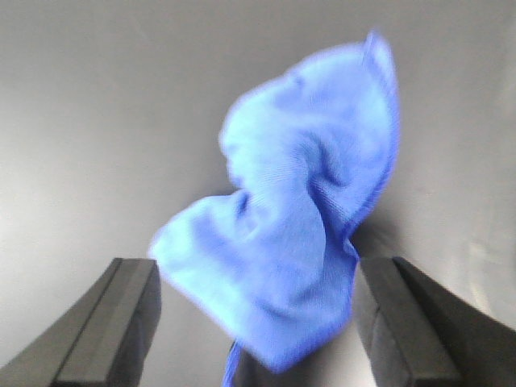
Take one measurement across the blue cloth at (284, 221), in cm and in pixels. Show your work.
True size ≈ 19.1 cm
Edge pixels: (222, 327), (388, 47)
Apparent size = √((388 - 222)² + (327 - 47)²) = 326 px
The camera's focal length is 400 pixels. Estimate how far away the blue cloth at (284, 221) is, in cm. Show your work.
Depth = focal length × true size / apparent size = 400 × 19.1 / 326 = 23.4 cm
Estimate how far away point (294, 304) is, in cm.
21.8
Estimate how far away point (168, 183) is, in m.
0.258
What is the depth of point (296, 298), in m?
0.218
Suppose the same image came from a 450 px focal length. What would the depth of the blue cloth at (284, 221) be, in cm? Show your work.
Depth = focal length × true size / apparent size = 450 × 19.1 / 326 = 26.4 cm
